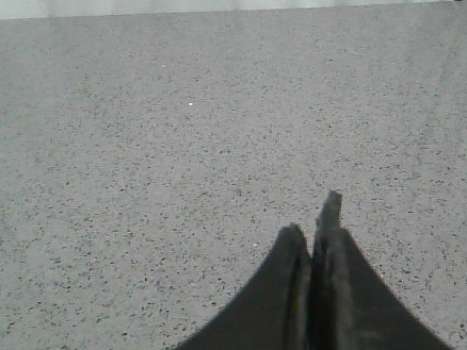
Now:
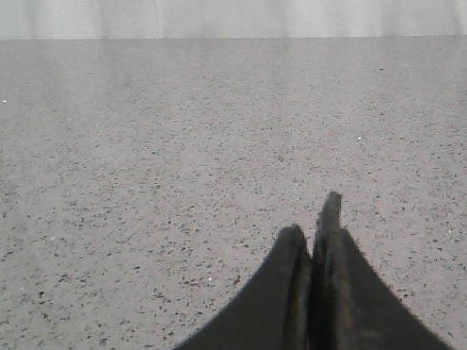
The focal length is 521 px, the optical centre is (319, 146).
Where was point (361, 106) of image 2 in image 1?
[313, 115]
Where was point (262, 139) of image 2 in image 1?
[223, 165]
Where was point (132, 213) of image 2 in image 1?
[114, 268]
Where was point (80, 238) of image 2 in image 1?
[72, 301]
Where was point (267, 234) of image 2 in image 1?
[234, 286]
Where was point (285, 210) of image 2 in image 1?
[248, 256]
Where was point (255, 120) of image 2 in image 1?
[214, 138]
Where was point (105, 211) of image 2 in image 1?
[89, 266]
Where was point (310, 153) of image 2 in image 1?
[268, 182]
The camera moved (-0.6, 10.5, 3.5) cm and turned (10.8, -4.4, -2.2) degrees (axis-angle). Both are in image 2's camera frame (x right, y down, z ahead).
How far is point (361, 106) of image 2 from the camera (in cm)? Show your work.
In image 1: (313, 115)
Lens distortion: small
With the camera's turn undone = (313, 115) rotated by (-10.8, 4.4, 2.2) degrees = (353, 214)
Parallax in y = 214 − 106 = 108 px
Pixels from centre = 214 − 146 = 68 px
Depth = (focal length × move down − pixels from centre × move ahead) / parallax = (521 × 10.5 − 68 × 3.5) / 108 = (5470.5 − 238) / 108 = 5232.5 / 108 = 48.4 cm
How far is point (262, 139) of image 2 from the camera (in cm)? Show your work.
In image 1: (223, 165)
Lens distortion: small
With the camera's turn undone = (223, 165) rotated by (-10.8, 4.4, 2.2) degrees = (260, 261)
Parallax in y = 261 − 139 = 122 px
Pixels from centre = 261 − 146 = 115 px
Depth = (focal length × move down − pixels from centre × move ahead) / parallax = (521 × 10.5 − 115 × 3.5) / 122 = (5470.5 − 402.5) / 122 = 5068 / 122 = 41.5 cm
